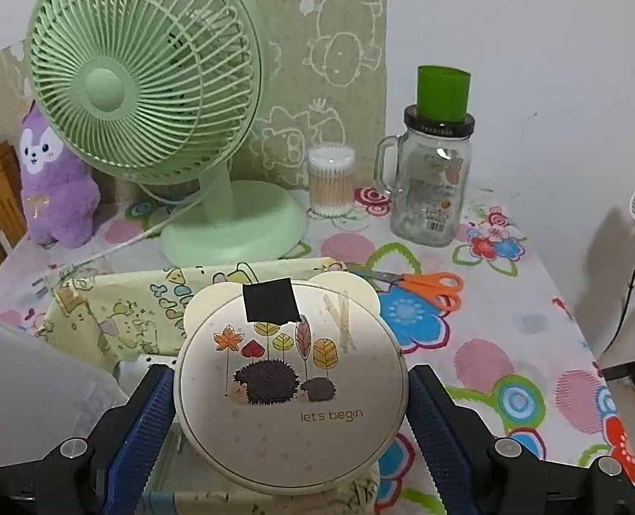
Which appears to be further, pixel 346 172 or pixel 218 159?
pixel 346 172

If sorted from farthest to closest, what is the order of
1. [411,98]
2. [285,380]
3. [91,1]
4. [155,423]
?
1. [411,98]
2. [91,1]
3. [285,380]
4. [155,423]

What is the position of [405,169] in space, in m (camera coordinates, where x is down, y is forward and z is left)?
(-0.090, 0.376, -0.091)

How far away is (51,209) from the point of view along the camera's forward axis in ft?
1.308

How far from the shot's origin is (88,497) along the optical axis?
0.182 feet

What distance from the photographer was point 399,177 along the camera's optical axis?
15.35 inches

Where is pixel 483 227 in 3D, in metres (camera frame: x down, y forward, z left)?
(-0.038, 0.441, -0.206)

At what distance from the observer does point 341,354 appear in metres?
0.118

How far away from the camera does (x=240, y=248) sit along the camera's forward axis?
39.3 centimetres

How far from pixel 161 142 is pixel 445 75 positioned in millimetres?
253

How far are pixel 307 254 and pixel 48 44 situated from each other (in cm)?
32.5

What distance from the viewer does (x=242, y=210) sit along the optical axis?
43.4 cm

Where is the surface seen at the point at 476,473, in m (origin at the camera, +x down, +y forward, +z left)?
(0.045, 0.066, -0.034)

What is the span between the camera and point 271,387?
0.110m

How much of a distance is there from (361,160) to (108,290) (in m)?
0.374

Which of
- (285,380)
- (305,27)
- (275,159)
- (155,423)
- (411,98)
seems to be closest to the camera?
(155,423)

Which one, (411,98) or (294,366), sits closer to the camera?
(294,366)

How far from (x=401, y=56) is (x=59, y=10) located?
38.2 centimetres

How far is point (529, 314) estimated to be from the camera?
327mm

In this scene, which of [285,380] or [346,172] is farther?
[346,172]

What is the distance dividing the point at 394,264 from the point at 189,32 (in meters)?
0.289

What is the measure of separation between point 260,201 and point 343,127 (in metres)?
0.151

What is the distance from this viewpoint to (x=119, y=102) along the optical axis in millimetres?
231
